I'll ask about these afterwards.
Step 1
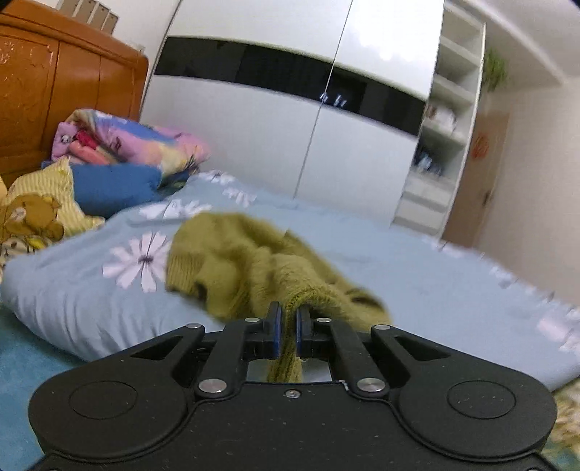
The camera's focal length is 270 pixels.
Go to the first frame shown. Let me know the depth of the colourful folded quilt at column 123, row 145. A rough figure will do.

Approx. 0.7 metres

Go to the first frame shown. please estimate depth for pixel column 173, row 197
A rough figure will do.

Approx. 0.7 metres

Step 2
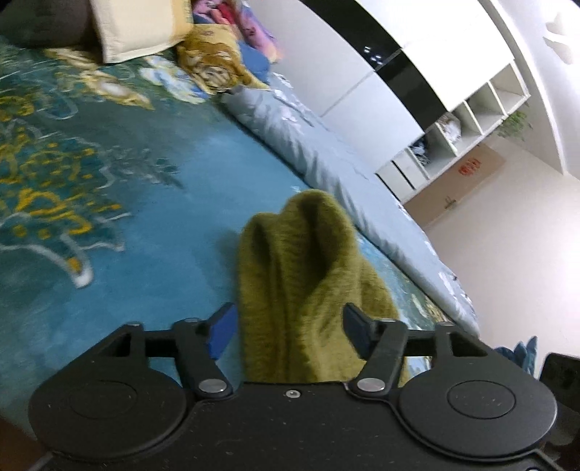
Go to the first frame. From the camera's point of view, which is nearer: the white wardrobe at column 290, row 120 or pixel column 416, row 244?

Pixel column 416, row 244

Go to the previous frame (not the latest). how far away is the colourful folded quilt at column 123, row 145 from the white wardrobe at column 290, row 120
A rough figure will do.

Approx. 1.0 metres

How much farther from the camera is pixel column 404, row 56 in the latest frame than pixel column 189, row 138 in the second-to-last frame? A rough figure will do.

0.4 metres

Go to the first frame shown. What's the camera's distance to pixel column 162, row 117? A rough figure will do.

Approx. 1.4 metres

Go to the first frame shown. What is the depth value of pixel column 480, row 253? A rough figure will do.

Approx. 2.4 metres

